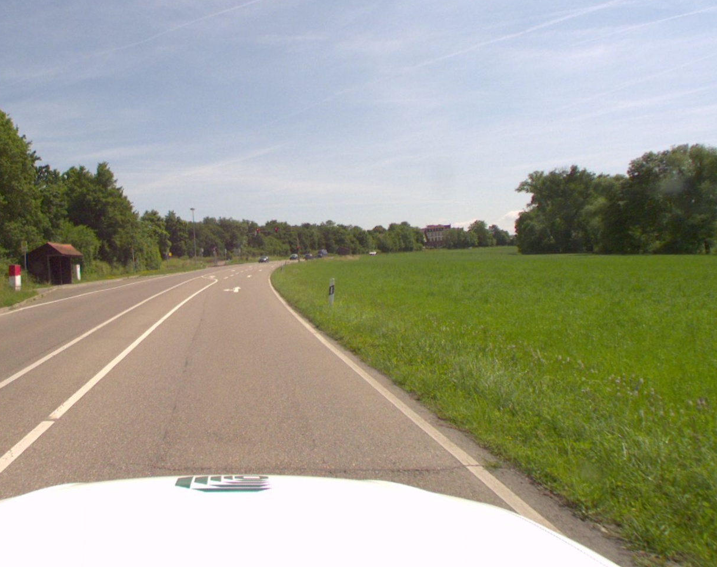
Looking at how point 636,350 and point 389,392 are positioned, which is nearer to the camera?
point 389,392

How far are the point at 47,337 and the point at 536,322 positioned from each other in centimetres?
979

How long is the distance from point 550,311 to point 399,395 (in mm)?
9144

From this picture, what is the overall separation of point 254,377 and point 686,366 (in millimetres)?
4775

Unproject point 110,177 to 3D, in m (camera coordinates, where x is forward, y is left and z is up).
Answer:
(57.73, 27.18, 11.46)

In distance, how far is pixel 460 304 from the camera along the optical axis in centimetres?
1760

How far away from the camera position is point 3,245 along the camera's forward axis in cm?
3590

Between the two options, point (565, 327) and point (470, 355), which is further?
point (565, 327)

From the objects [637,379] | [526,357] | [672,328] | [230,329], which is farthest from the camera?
[230,329]

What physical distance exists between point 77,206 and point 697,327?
5844 cm

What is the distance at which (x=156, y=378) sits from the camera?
693 centimetres

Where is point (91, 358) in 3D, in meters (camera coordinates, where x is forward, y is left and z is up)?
(8.21, 4.16, -1.18)

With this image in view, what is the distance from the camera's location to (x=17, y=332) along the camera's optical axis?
11002 mm

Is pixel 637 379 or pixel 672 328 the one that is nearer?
pixel 637 379

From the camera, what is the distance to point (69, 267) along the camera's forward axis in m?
41.1

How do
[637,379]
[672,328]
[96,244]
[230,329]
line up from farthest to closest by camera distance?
[96,244] > [230,329] > [672,328] > [637,379]

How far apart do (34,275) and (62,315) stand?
86.1 ft

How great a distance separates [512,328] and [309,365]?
15.2 ft

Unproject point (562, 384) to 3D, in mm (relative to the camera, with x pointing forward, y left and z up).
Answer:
(6321, -1858, -957)

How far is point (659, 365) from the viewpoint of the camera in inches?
300

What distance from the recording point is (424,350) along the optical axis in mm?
8426

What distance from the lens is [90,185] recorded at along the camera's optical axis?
56.3 meters

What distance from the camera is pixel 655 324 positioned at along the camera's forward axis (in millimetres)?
12015
